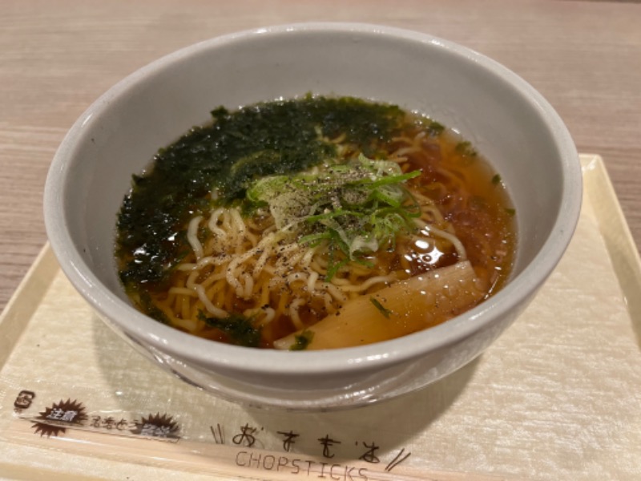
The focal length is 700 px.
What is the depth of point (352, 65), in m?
0.246
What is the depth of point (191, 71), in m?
0.230
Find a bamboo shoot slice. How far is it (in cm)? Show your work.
Location: (394, 309)
Endpoints: (277, 348), (477, 282)
Size in the image = sqrt((477 - 277)^2 + (348 - 282)^2) = 211 px
Actual size: about 5.8 cm
Depth = focal length * actual size / size in the image = 700 * 5.8 / 211 = 19.2 cm
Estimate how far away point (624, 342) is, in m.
0.202
